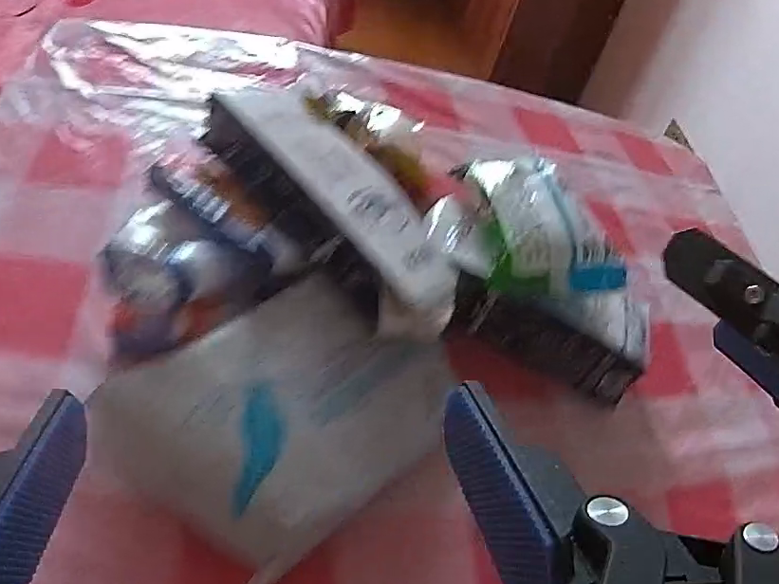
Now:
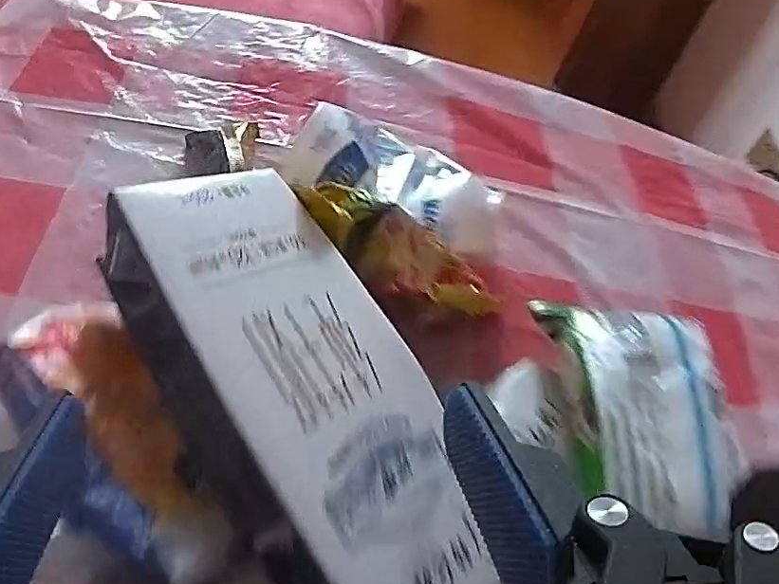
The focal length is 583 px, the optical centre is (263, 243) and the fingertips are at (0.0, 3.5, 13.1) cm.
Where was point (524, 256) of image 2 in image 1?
[441, 165]
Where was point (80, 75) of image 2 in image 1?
[126, 72]
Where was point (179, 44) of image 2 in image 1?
[191, 53]
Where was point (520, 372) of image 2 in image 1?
[443, 204]
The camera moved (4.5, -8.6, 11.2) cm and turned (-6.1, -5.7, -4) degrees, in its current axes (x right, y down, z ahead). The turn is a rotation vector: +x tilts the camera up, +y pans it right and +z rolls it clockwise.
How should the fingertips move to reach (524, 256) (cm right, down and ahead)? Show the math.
Match in image 1: (441, 165)
Lens distortion: significant, but it mostly cancels in the depth
Corrected for the turn = (441, 165) rotated by (6.1, 5.7, 4) degrees = (518, 112)
Parallax in y = 112 - 256 = -144 px
Pixels from centre = 112 - 243 = -131 px
Depth = (focal length * move down - pixels from centre * move ahead) / parallax = (583 * (-8.6) - (-131) * 11.2) / (-144) = (-5013.8 - (-1467.2)) / (-144) = -3546.6 / (-144) = 24.6 cm
Right of the camera: about 11.8 cm
Down from the camera: about 0.6 cm
From the fingertips = (right, down, depth) - fingertips = (11.8, 0.6, 24.6) - (0.0, 3.5, 13.1) = (11.8, -2.9, 11.5) cm
Would closing now pinch that exact spot? no
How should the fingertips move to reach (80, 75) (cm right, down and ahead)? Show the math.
Match in image 1: (126, 72)
Lens distortion: significant, but it mostly cancels in the depth
Corrected for the turn = (126, 72) rotated by (6.1, 5.7, 4) degrees = (197, -2)
Parallax in x = 197 - 80 = 117 px
Pixels from centre = 197 - 263 = -66 px
Depth = (focal length * move right - pixels from centre * move ahead) / parallax = (583 * 4.5 - (-66) * 11.2) / 117 = (2623.5 - (-739.2)) / 117 = 3362.7 / 117 = 28.7 cm
Right of the camera: about -9.6 cm
Down from the camera: about -8.9 cm
From the fingertips = (right, down, depth) - fingertips = (-9.6, -8.9, 28.7) - (0.0, 3.5, 13.1) = (-9.6, -12.4, 15.6) cm
Would closing now pinch that exact spot? no
